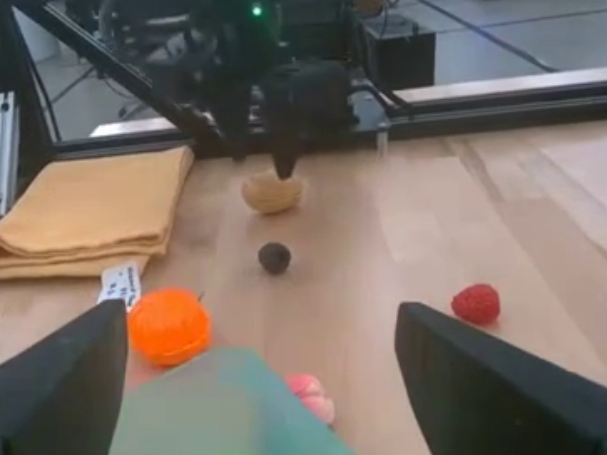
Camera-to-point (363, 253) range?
43.2 cm
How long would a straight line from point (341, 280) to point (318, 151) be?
25.3 cm
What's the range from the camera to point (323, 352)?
33.8 cm
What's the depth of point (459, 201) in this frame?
49.5 cm
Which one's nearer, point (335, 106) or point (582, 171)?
Point (335, 106)
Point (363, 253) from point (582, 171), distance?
23.3 cm
